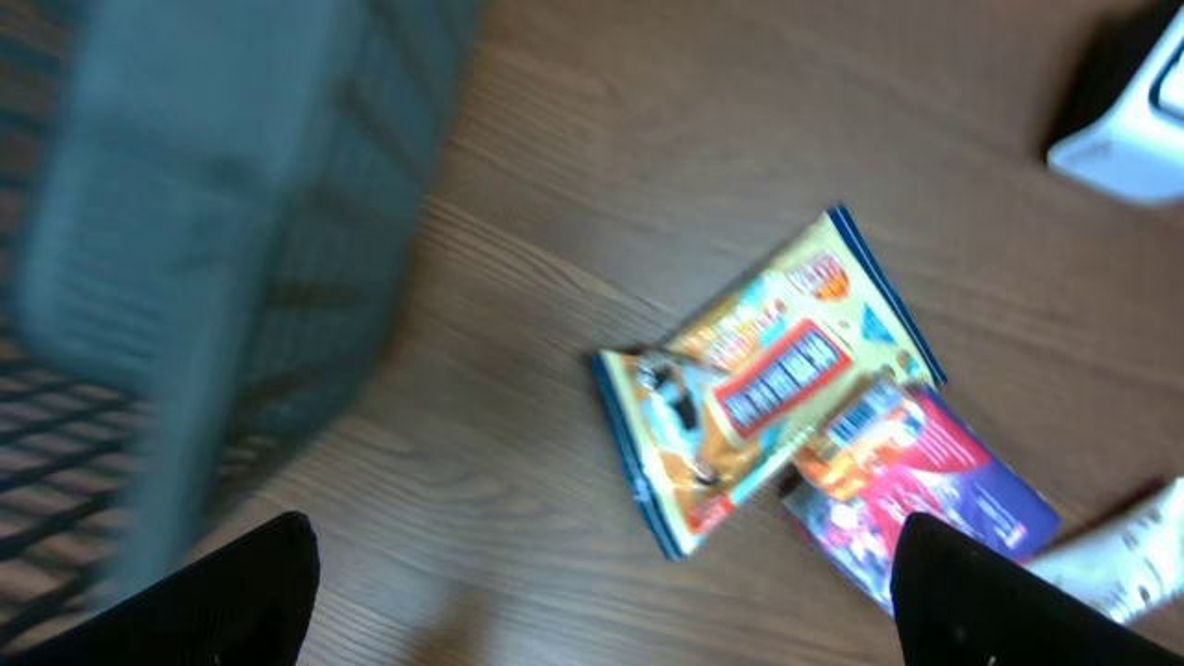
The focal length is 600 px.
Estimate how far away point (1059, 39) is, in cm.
42.5
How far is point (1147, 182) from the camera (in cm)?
40.0
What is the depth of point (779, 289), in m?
0.398
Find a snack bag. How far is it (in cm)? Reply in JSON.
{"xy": [722, 398], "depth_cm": 39.9}
